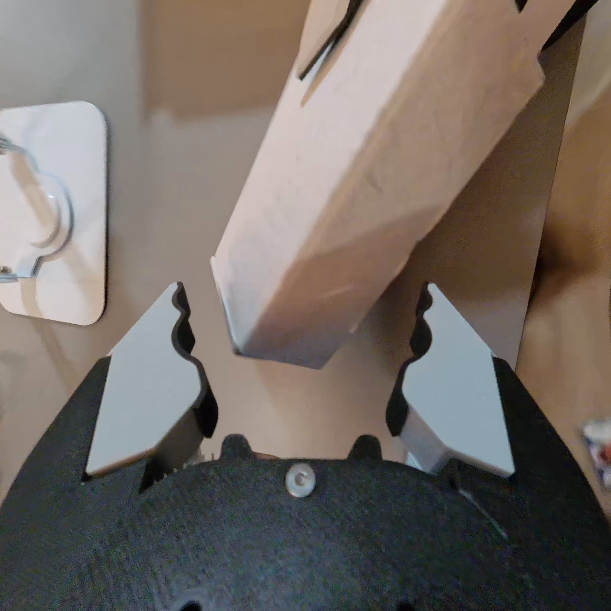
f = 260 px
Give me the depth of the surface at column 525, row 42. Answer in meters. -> Around 0.080 m.
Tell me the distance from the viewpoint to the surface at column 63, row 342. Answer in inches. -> Around 11.6 in.
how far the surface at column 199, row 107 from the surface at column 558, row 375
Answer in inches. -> Around 16.2 in.
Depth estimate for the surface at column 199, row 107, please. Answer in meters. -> Around 0.229 m.
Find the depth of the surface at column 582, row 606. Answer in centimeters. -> Around 4.0 cm.
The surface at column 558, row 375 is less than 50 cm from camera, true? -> Yes.
